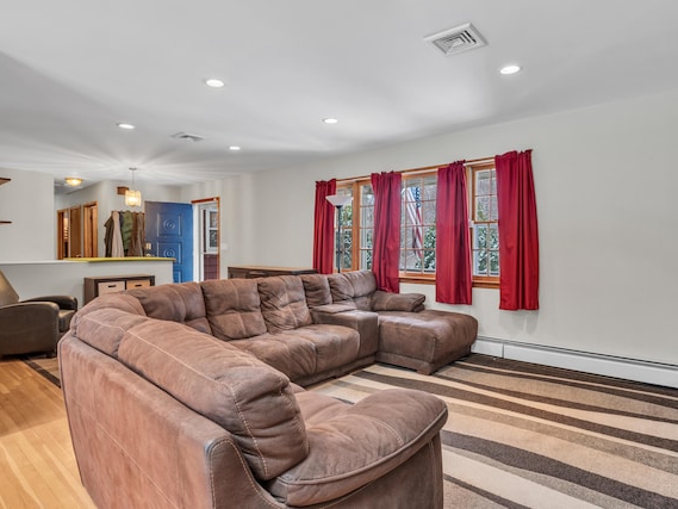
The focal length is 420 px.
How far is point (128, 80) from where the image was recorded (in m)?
3.21

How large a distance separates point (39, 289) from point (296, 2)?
491 cm

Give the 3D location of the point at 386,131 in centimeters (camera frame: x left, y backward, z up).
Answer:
(-53, -465, 136)

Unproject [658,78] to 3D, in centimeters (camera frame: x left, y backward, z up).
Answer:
(-244, -321, 135)

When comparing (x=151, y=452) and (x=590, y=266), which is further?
(x=590, y=266)

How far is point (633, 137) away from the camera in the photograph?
365cm

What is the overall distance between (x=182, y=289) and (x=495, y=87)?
2.96m

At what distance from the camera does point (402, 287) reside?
517cm

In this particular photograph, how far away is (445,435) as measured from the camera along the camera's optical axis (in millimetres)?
2603

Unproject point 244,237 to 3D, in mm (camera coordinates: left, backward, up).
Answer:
(1655, -7368, 293)

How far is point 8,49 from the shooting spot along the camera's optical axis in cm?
267

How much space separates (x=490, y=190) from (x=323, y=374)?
2702mm

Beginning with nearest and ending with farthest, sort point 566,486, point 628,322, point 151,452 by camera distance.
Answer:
point 151,452 < point 566,486 < point 628,322

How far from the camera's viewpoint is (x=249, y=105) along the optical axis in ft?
12.5

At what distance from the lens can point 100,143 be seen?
16.9ft

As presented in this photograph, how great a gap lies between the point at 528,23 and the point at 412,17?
689 millimetres

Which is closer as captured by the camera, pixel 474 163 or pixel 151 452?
pixel 151 452

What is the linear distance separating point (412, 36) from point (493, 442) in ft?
8.20

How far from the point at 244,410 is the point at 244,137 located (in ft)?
14.3

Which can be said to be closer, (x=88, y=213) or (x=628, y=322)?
(x=628, y=322)

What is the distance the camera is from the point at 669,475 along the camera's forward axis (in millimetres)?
2157

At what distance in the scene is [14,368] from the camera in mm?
4030

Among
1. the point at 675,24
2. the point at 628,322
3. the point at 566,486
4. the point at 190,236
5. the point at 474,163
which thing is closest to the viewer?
the point at 566,486
